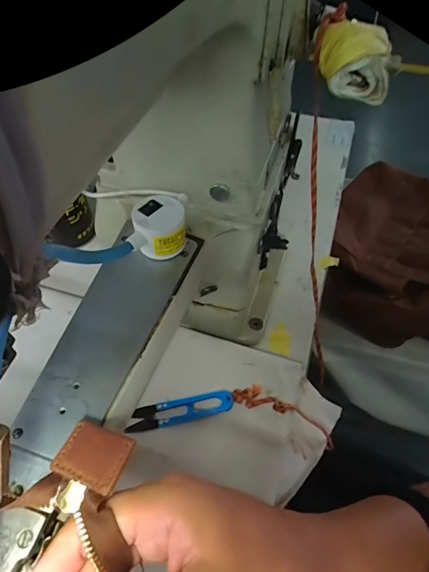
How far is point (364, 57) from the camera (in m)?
0.191
